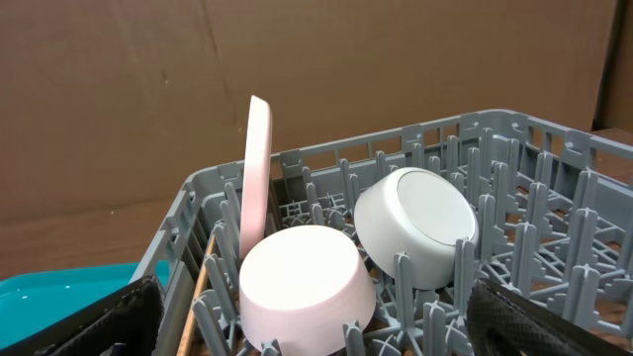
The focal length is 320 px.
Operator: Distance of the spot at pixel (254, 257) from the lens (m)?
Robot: I'd say 0.272 metres.
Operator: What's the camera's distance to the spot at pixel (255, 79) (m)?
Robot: Around 0.549 metres.
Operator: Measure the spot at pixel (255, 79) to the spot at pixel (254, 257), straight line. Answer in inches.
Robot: Close to 14.4 inches.
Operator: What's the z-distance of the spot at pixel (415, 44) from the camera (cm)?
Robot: Its depth is about 52.0 centimetres.
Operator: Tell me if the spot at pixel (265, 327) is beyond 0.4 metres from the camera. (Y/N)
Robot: N
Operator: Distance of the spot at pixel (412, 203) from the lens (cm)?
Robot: Around 27.7 centimetres.
